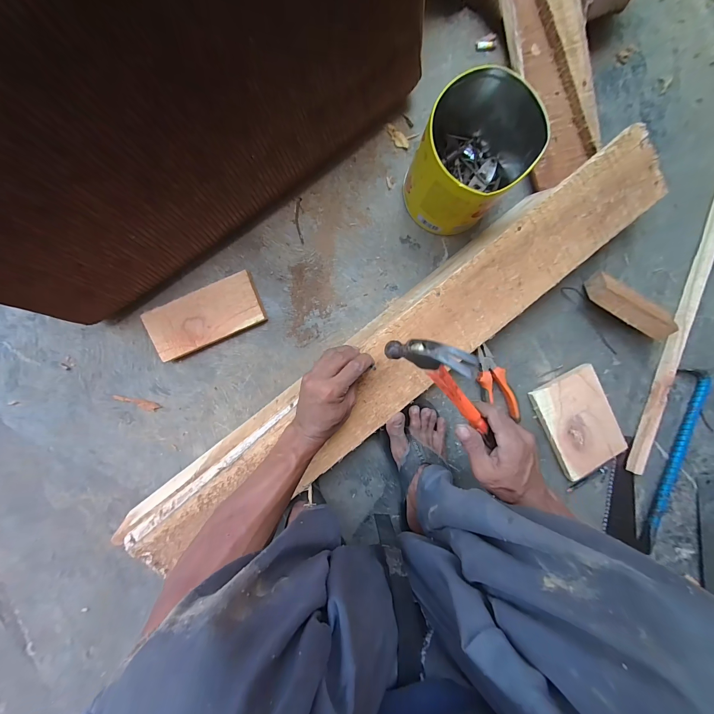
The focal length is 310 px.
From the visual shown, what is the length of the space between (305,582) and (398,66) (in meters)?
0.655

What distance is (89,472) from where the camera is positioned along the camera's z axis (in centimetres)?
51.7

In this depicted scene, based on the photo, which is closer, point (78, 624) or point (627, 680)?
point (627, 680)

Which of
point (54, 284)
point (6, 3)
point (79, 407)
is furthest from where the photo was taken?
point (79, 407)

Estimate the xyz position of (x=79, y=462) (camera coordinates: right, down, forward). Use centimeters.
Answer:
(-46.3, 17.6, 51.7)

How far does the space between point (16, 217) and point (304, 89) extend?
365 mm

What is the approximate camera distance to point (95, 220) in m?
0.384

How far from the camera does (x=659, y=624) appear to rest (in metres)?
0.163

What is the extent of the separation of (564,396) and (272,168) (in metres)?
0.606

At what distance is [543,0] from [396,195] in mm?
337

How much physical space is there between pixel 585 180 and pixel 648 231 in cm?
21.1

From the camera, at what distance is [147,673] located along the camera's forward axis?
0.503ft

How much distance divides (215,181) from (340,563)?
0.495 metres

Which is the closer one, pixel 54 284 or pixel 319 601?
pixel 319 601

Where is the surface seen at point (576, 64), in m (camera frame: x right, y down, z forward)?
(0.333, -0.443, 0.469)

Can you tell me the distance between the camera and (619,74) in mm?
532

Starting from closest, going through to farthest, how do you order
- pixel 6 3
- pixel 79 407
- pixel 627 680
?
pixel 627 680
pixel 6 3
pixel 79 407

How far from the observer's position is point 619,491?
22.96 inches

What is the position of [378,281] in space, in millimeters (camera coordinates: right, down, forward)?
(38, -132, 538)

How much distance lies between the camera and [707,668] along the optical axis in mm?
143

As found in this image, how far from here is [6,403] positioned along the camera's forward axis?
50.5 centimetres

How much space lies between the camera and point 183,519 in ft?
1.475

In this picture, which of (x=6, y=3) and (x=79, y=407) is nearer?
(x=6, y=3)
